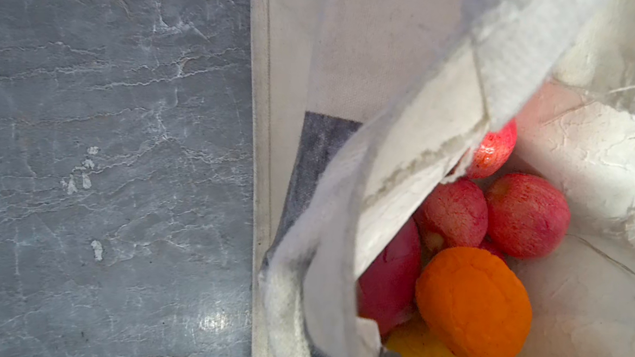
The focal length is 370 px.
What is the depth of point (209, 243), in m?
0.285
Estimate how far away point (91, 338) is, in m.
0.275
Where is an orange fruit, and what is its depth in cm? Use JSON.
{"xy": [473, 307], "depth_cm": 21.3}
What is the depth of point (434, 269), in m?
0.231
